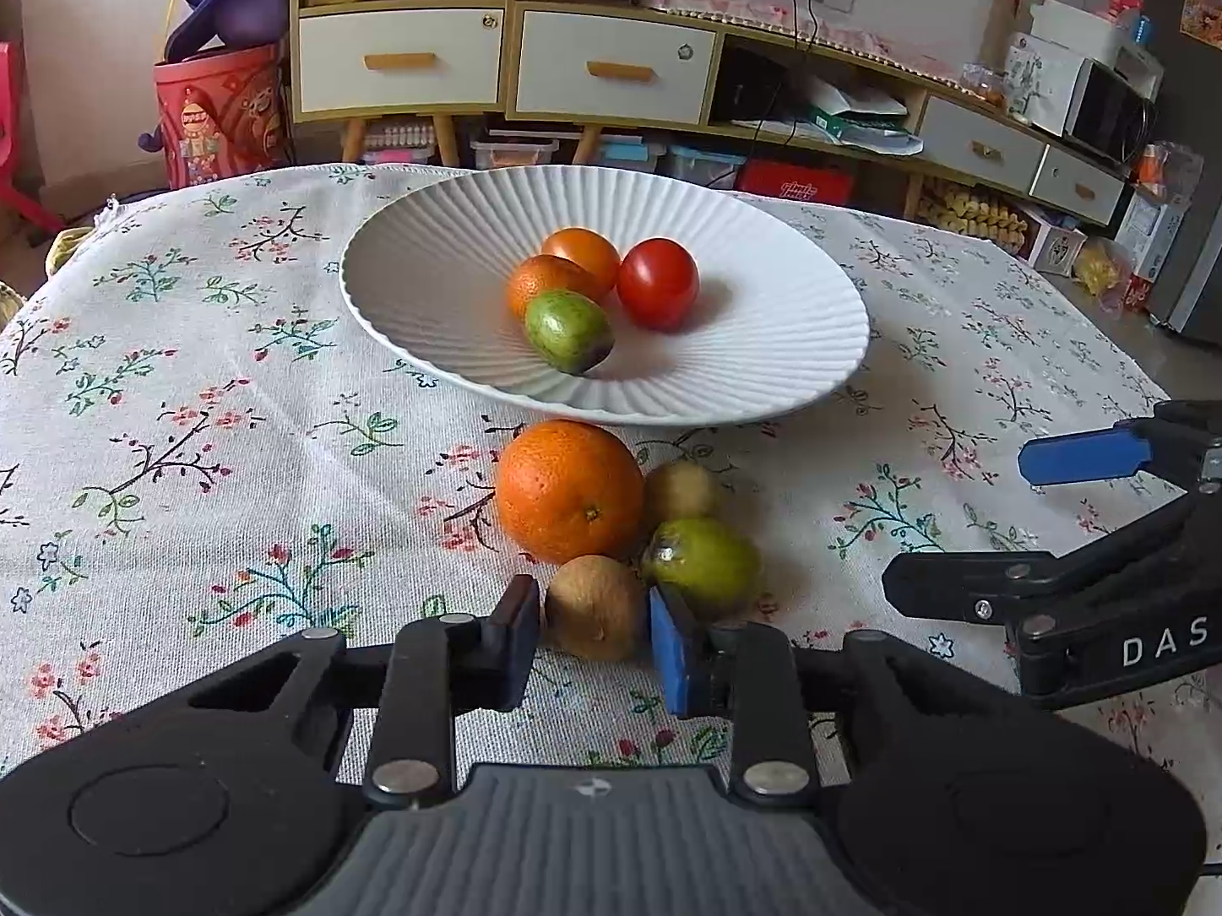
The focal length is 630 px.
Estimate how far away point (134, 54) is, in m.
0.893
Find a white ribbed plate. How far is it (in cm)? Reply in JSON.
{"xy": [773, 334], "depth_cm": 24.3}
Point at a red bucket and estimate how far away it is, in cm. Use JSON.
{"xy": [219, 105], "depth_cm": 85.4}
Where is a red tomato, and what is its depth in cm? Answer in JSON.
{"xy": [655, 281], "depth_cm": 25.1}
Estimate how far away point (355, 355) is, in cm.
23.4
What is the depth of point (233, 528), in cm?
16.5
